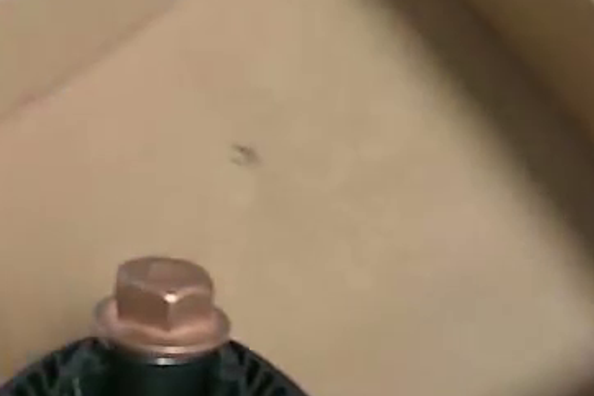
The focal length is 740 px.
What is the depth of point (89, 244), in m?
0.207
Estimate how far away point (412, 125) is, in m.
0.183
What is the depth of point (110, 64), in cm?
22.3
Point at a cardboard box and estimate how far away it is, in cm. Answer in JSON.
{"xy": [322, 69], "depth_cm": 19.8}
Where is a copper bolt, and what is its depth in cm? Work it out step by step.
Position in the image: (161, 313)
Opposite edges: (97, 307), (217, 307)
Apparent span = 217 - 97 = 120 px
Real span ≈ 2.0 cm
Distance from the camera = focal length * real span / apparent span = 740 * 2.0 / 120 = 12.3 cm
